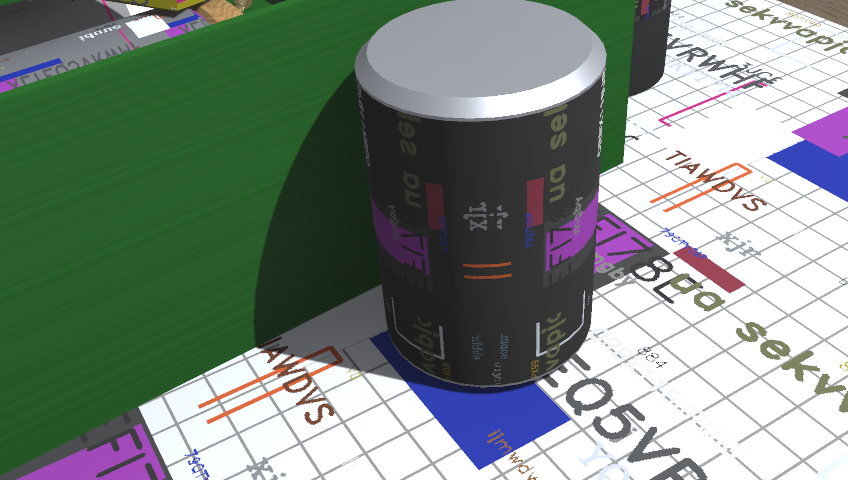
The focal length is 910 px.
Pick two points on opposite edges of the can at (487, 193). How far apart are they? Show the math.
Physical size ≈ 7.0 cm
Opposite edges: (370, 193), (598, 193)
Apparent size = 598 − 370 = 228 px
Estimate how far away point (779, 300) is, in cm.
33.0
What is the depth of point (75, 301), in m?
0.277
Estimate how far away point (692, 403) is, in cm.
29.4
